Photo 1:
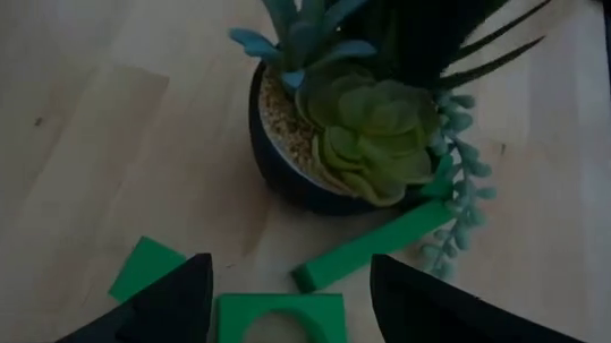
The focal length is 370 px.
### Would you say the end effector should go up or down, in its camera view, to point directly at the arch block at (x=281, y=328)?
down

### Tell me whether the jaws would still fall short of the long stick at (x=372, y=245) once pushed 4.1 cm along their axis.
Yep

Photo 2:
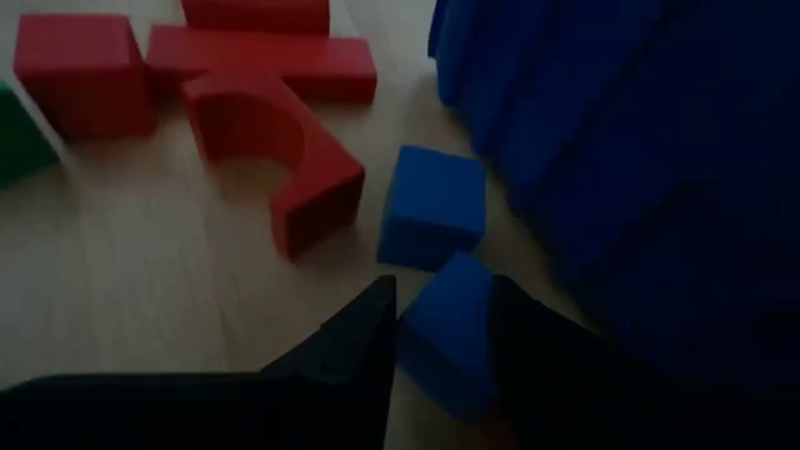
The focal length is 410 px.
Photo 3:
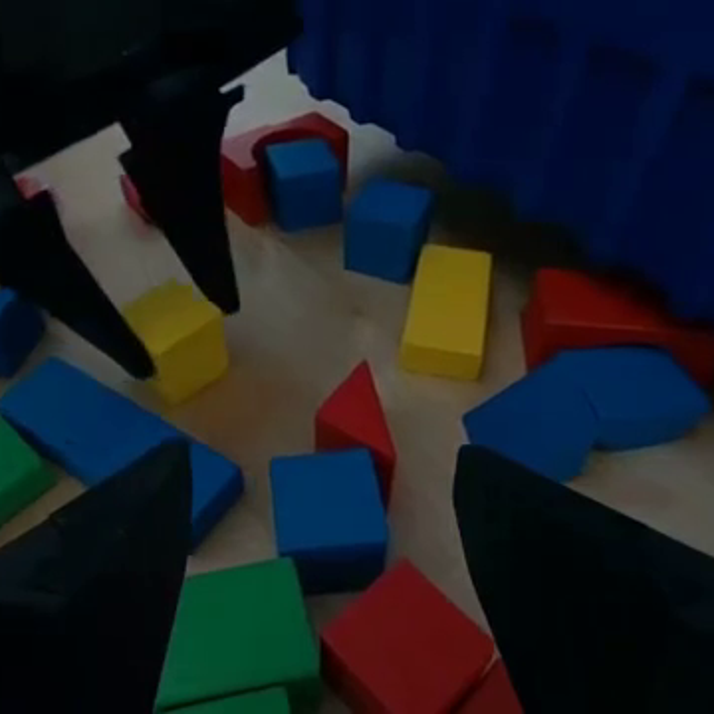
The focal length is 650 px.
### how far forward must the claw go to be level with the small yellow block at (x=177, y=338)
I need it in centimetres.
11.8

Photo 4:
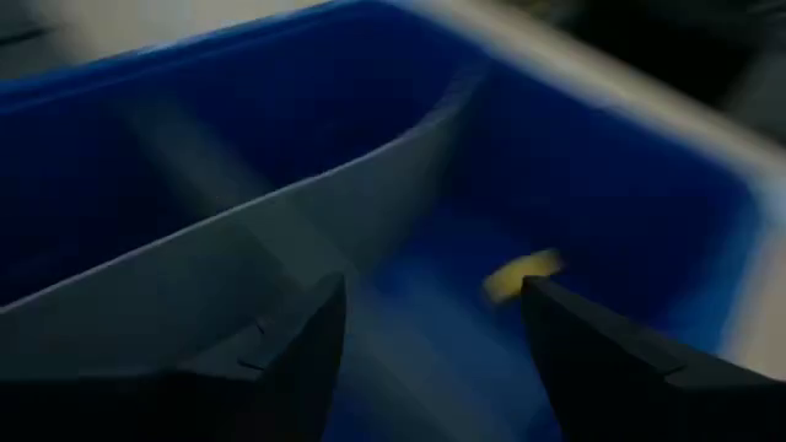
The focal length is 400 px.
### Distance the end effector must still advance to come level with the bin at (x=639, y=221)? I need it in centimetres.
22.9

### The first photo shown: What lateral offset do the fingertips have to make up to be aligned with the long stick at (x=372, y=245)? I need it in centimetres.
5.0 right

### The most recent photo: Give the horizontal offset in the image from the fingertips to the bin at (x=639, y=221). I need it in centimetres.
20.1 right

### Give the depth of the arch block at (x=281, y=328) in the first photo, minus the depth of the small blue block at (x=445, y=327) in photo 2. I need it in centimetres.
8.9

